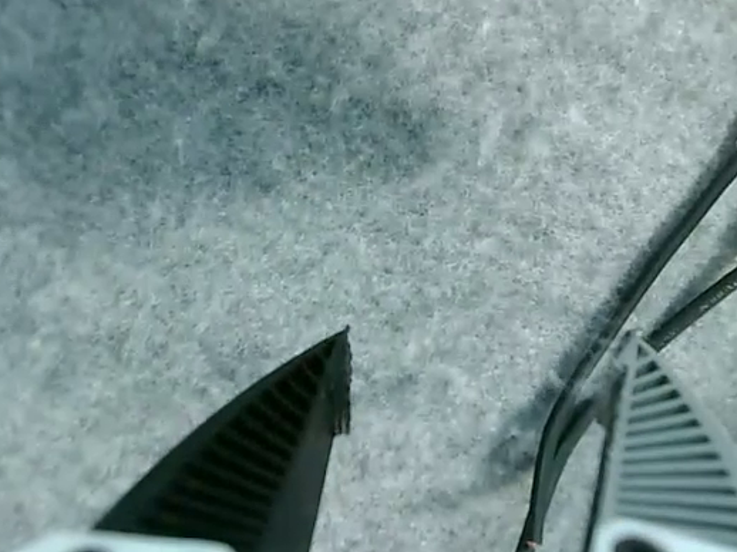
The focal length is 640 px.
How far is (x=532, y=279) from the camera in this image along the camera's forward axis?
216 millimetres

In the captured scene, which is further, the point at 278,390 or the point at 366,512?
the point at 366,512

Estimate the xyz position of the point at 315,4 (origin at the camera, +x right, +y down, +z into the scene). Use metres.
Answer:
(-0.019, -0.097, 0.231)

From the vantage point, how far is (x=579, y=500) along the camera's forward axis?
205mm

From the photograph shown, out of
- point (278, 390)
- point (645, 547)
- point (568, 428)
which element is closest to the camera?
point (645, 547)

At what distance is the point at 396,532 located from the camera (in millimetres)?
206

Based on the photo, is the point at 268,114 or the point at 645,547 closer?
the point at 645,547

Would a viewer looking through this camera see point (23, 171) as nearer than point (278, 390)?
No

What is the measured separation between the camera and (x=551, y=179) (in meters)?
0.221

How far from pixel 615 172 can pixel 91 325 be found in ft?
0.605

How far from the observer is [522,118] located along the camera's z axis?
8.82 inches

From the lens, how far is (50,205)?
224 mm

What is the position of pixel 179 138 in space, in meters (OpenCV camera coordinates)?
(-0.065, -0.048, 0.226)

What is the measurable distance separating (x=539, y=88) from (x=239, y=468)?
0.584 ft

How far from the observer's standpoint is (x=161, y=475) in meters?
0.092

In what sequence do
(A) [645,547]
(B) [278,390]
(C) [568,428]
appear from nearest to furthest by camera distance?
(A) [645,547], (B) [278,390], (C) [568,428]

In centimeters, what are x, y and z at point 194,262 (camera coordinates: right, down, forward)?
(-5.9, -0.5, 21.9)

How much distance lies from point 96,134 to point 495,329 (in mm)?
153

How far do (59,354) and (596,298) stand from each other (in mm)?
179

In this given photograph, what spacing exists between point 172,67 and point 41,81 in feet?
0.147

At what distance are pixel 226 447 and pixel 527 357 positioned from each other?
13.5cm

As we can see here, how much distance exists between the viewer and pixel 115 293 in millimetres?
218

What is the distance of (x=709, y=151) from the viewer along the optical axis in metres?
0.219
